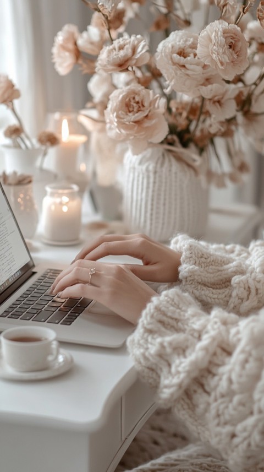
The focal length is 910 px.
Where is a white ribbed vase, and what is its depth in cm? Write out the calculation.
Pixel: (163, 196)
Edge pixels: (126, 152), (198, 237)
Size in pixels = √((198 - 126)² + (237 - 152)²) = 111 px
Real size ≈ 20.4 cm
Distance = focal length × real size / size in pixels = 910 × 20.4 / 111 = 167.2 cm
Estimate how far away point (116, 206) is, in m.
1.888
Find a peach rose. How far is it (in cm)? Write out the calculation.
Pixel: (136, 117)
Edge pixels: (114, 91), (158, 142)
Size in pixels = √((158 - 114)² + (142 - 91)²) = 67 px
Real size ≈ 11.0 cm
Distance = focal length × real size / size in pixels = 910 × 11.0 / 67 = 149.4 cm
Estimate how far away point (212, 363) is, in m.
1.136
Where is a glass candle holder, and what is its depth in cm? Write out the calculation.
Pixel: (61, 214)
Edge pixels: (60, 244), (62, 182)
Size in pixels = √((62 - 60)² + (244 - 182)²) = 62 px
Real size ≈ 11.2 cm
Distance = focal length × real size / size in pixels = 910 × 11.2 / 62 = 164.4 cm
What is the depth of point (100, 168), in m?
1.834
